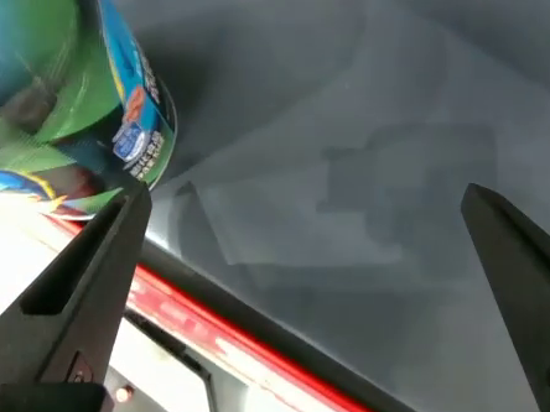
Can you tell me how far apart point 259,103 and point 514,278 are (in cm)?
10.0

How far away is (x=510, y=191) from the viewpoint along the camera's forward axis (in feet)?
0.490

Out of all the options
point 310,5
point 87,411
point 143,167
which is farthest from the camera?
point 310,5

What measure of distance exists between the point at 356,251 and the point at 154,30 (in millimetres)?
113

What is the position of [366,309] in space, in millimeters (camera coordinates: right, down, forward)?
(32, 36, 139)

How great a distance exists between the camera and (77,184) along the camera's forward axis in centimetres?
10.8

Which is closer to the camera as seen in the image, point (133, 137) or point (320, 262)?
point (133, 137)

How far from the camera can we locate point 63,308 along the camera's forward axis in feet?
0.247

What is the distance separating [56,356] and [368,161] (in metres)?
0.116

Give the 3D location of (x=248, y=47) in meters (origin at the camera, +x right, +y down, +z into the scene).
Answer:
(-0.010, -0.060, 0.152)

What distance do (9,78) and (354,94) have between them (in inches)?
4.56

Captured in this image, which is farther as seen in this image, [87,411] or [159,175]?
[159,175]

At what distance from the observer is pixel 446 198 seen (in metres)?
0.147

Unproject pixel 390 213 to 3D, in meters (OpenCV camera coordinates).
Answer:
(0.042, 0.003, 0.145)

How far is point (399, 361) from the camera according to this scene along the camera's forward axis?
5.40 inches

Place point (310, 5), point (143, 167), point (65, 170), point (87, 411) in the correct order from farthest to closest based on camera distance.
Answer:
1. point (310, 5)
2. point (143, 167)
3. point (65, 170)
4. point (87, 411)

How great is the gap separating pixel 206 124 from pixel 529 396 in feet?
0.487

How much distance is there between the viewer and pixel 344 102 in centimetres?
15.1

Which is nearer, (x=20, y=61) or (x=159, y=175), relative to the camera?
(x=20, y=61)

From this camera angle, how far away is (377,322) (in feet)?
0.456

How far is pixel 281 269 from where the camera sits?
0.140 meters

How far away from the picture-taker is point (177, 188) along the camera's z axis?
5.62 inches

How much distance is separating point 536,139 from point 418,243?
6.3 centimetres
